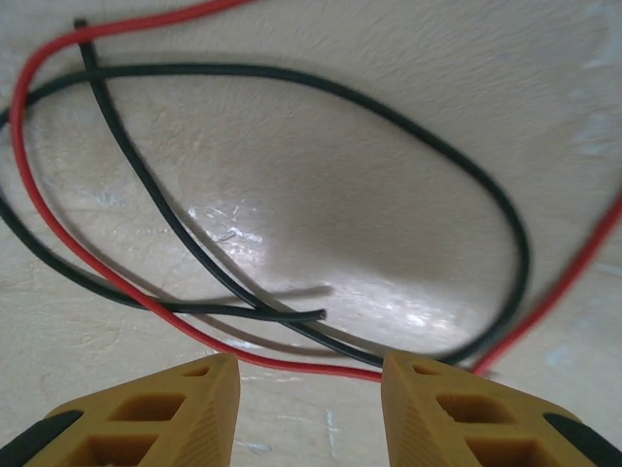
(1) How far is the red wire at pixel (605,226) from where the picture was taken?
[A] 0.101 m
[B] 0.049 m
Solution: [A] 0.101 m
